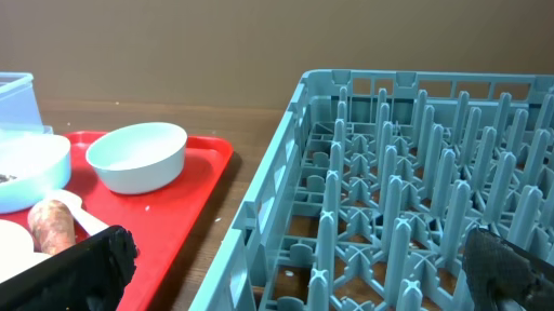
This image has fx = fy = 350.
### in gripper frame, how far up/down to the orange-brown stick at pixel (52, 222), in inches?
The gripper should go 6.4 inches down.

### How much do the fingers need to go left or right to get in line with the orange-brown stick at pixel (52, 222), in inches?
9.3 inches left, approximately.

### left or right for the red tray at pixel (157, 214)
Easy: left.

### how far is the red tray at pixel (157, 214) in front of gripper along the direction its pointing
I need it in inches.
Roughly 9.3 inches.

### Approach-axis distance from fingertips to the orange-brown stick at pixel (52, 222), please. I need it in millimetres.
Around 187 millimetres forward.

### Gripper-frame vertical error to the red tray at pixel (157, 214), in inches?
Go 7.5 inches down.

